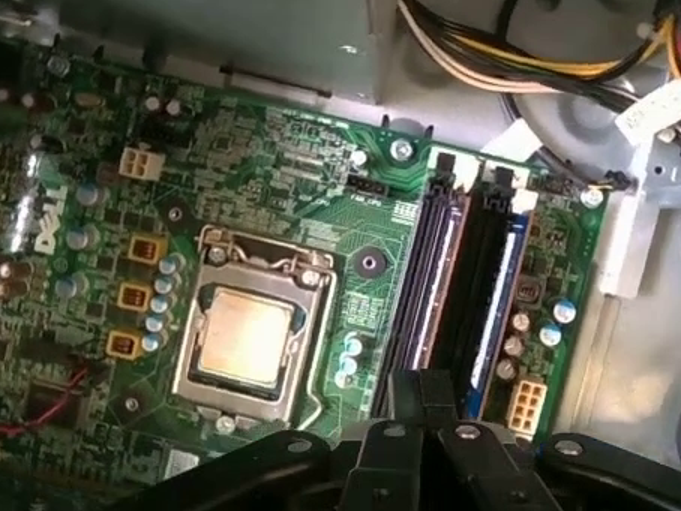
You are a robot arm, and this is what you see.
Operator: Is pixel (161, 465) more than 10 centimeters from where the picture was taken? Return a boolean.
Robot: true
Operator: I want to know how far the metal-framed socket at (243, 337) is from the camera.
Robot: 22.3 centimeters
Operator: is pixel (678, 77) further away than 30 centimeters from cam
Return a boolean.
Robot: false
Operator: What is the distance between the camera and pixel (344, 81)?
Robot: 19.5 centimeters
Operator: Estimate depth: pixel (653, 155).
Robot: 21.5 centimeters
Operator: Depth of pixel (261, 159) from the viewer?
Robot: 22.3 centimeters
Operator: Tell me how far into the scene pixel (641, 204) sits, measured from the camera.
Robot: 21.7 centimeters
